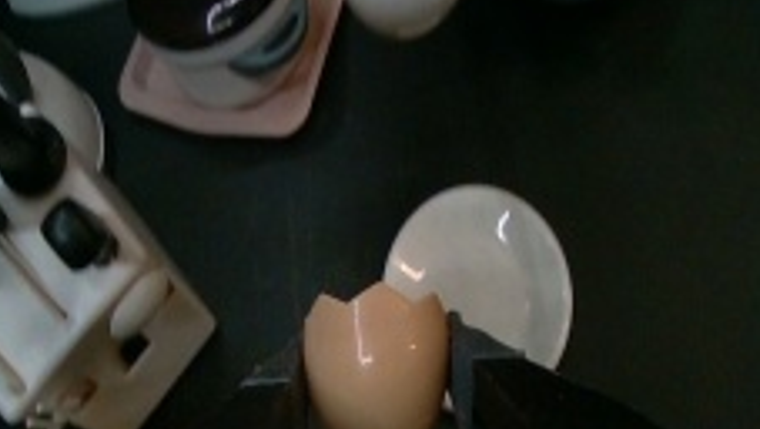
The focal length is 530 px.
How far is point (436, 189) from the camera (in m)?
0.317
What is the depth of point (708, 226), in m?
0.283
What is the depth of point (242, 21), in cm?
29.7
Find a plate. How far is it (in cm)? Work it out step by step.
Position in the image: (487, 253)
Opposite edges: (410, 219), (571, 301)
Span in the image = sqrt((571 - 410)**2 + (301 - 219)**2) = 181 px
Real span ~ 9.4 cm
Distance from the camera = focal length * real span / span in the image = 530 * 9.4 / 181 = 27.5 cm
